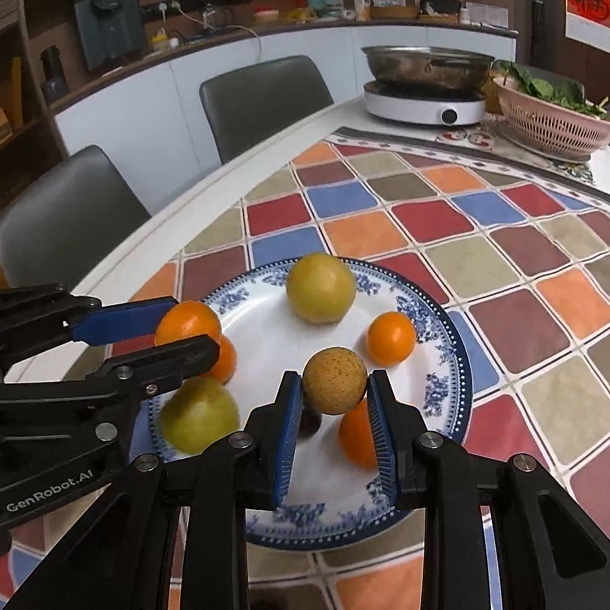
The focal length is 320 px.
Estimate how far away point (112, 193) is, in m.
0.569
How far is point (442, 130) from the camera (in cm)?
49.6
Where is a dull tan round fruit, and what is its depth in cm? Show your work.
Position in the image: (336, 371)
Endpoints: (330, 414), (338, 347)
Span in the image = √((338 − 330)² + (414 − 347)²) = 67 px
True span ≈ 2.6 cm
Depth = focal length × true span / span in the image = 320 × 2.6 / 67 = 12.4 cm
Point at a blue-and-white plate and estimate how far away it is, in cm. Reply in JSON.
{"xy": [336, 504], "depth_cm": 14.1}
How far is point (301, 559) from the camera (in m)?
0.126
